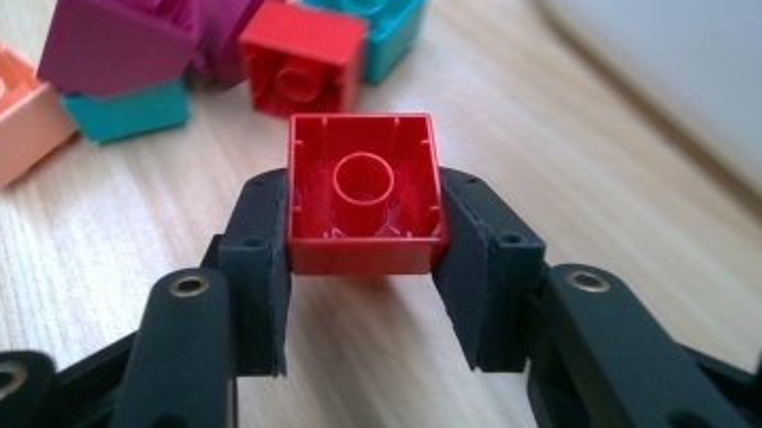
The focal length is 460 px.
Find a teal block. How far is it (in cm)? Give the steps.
Pixel: (150, 109)
Endpoints: (75, 120), (185, 103)
Apparent size = √((185 - 75)² + (120 - 103)²) = 111 px
True size ≈ 3.0 cm
Distance = focal length × true size / apparent size = 460 × 3.0 / 111 = 12.4 cm
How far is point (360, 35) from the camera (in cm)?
12.9
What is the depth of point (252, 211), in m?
0.080
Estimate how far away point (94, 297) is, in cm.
11.8
